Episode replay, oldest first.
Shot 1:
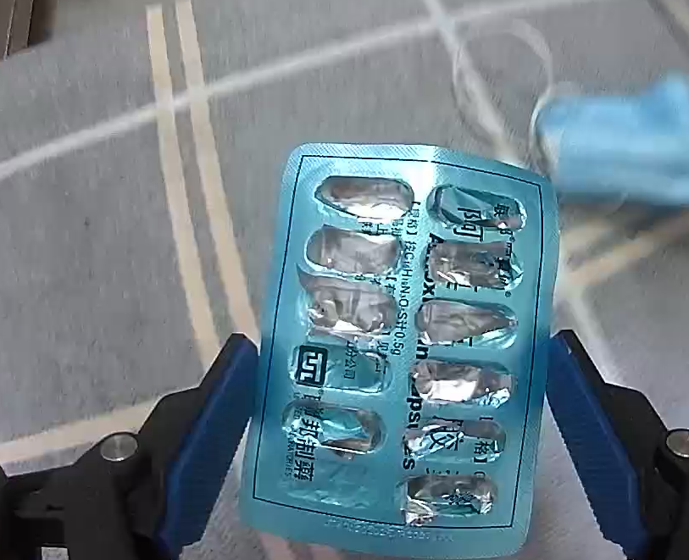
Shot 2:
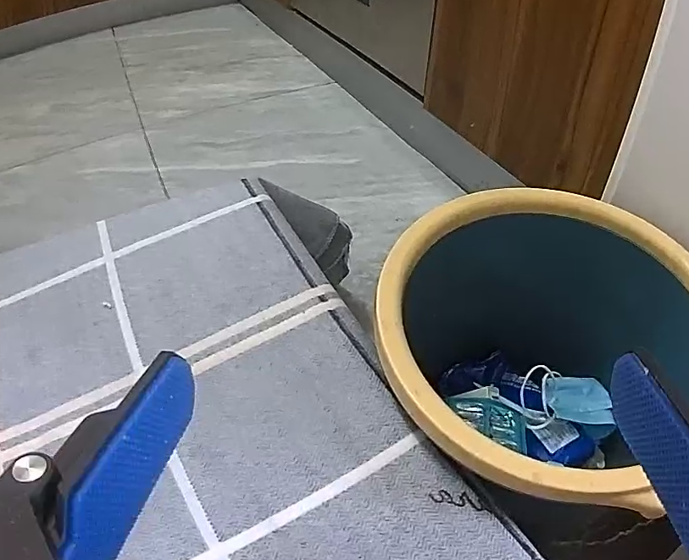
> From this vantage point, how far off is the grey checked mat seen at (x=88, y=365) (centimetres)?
31.9 cm.
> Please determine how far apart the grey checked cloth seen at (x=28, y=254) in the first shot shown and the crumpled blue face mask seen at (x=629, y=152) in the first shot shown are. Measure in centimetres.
24.6 cm.
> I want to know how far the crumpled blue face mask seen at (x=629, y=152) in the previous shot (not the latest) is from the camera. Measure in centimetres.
17.6 cm.
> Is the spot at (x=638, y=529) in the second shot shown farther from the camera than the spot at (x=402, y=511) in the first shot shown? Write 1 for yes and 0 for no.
1
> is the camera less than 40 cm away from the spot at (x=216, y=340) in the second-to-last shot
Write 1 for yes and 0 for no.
1
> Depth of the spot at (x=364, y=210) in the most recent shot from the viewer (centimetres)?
80.7 cm.
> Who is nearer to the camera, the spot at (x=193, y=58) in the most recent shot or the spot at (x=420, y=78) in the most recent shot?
The spot at (x=420, y=78) in the most recent shot.
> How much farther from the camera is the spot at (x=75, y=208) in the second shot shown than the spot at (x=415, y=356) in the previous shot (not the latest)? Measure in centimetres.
67.9 cm.
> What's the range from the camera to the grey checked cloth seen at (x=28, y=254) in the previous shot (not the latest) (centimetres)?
18.9 cm.
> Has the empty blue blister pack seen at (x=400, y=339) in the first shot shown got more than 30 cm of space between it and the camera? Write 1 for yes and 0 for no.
0
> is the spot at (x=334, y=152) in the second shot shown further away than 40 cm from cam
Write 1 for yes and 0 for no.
1
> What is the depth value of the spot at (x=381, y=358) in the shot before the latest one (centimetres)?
11.6 cm.
